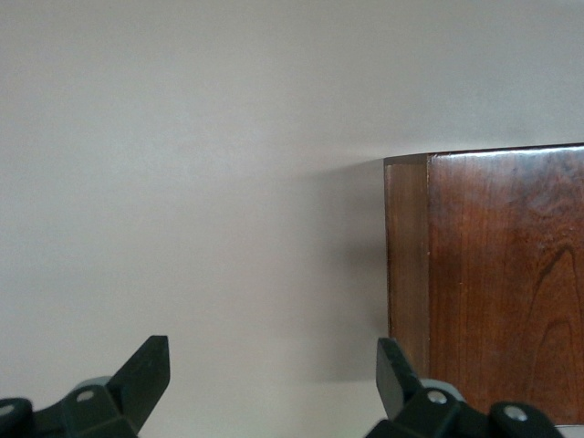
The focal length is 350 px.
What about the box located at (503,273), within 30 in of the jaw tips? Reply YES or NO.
YES

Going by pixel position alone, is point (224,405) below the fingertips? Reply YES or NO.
YES

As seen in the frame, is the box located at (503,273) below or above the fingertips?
above

